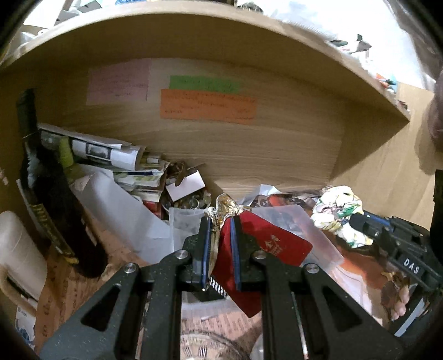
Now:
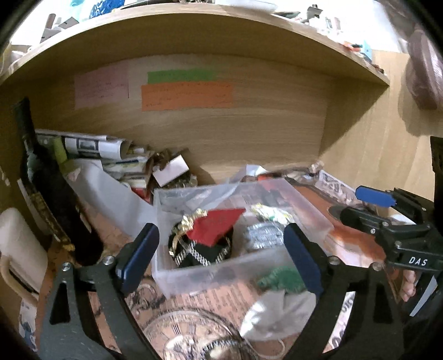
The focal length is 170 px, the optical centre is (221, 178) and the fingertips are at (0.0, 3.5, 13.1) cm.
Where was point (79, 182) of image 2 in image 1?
[86, 192]
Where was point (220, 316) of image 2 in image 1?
[231, 340]
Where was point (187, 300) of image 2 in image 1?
[198, 324]
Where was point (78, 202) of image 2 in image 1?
[84, 213]
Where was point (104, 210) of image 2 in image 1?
[112, 224]
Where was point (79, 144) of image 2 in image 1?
[89, 149]
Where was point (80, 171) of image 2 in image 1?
[89, 181]
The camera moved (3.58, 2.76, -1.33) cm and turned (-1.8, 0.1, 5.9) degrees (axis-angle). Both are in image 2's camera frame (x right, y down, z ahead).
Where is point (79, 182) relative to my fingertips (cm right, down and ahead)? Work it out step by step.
Same point in image 1: (86, 192)
Lens distortion: too large to triangulate
Depth by eye ≈ 19.9 cm
Right of the camera ≈ -22.4 cm
Down from the camera ≈ 0.6 cm
Offset = (right, down, depth) − fingertips = (-22.4, 0.6, 19.9) − (0.0, 3.5, 13.1) = (-22.4, -2.9, 6.8) cm
If I closed now, would that point be between the fingertips? no
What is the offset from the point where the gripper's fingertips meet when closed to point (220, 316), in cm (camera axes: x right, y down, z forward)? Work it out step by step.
Same point in image 1: (231, 340)
Lens distortion: too large to triangulate
Depth by eye ≈ 16.5 cm
Right of the camera ≈ -0.1 cm
Down from the camera ≈ 17.8 cm
Offset = (right, down, depth) − fingertips = (-0.1, 17.8, 16.5) − (0.0, 3.5, 13.1) = (-0.1, 14.3, 3.4) cm
If I closed now, would that point be between the fingertips? no
